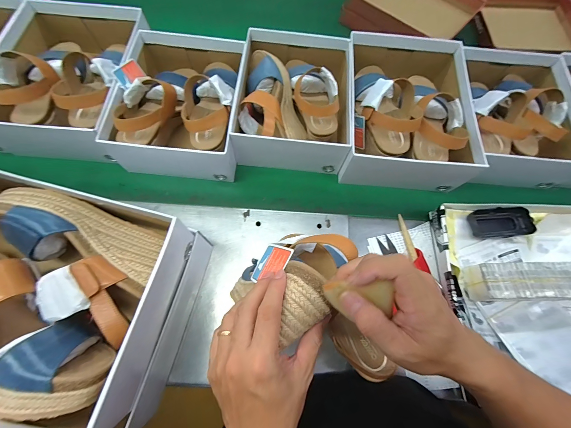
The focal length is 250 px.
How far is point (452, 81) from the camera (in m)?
0.458
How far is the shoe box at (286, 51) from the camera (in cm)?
52.5
